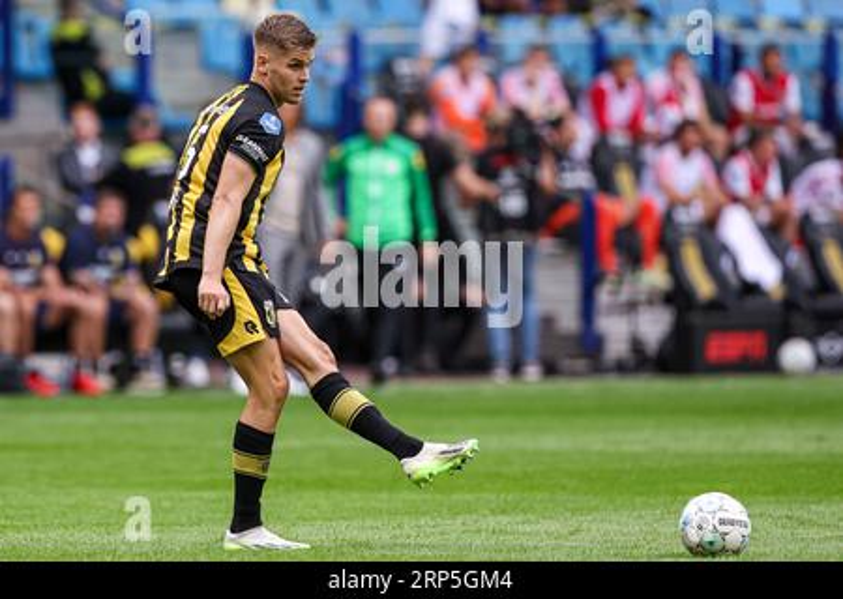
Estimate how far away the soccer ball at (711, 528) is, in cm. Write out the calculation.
Edges: (679, 524), (752, 524)
Physical size: about 30.6 cm
Size in the image = 752 - 679 = 73 px
Focal length: about 2240 px
Distance = focal length * physical size / size in the image = 2240 * 30.6 / 73 = 939.0 cm
